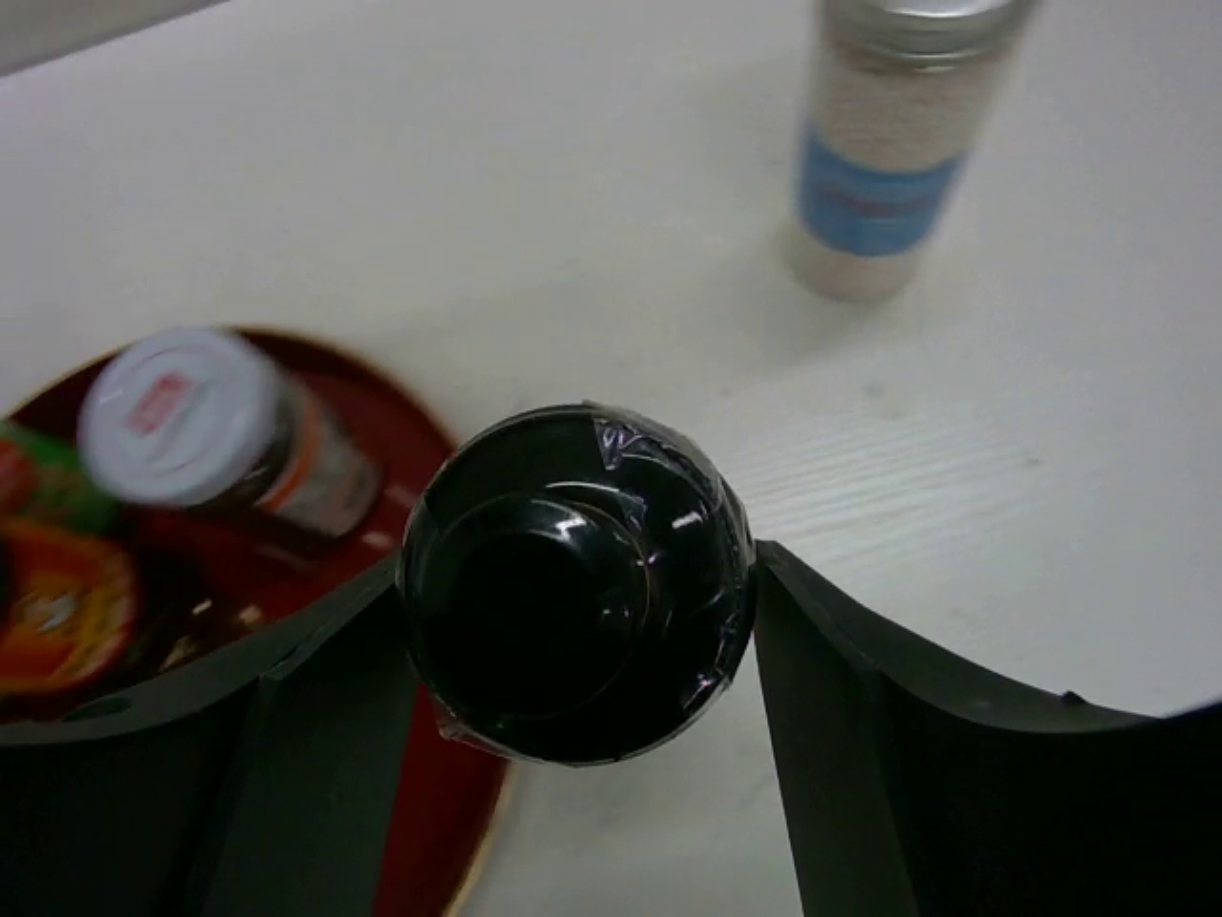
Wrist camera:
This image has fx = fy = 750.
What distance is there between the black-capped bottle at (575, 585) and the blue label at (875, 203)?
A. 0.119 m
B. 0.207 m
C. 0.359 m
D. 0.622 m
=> B
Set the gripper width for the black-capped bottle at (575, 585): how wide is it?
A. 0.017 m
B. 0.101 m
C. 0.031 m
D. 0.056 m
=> D
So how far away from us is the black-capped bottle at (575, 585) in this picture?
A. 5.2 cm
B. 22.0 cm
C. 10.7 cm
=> C
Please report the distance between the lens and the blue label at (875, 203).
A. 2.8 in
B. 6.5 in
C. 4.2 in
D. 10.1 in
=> D
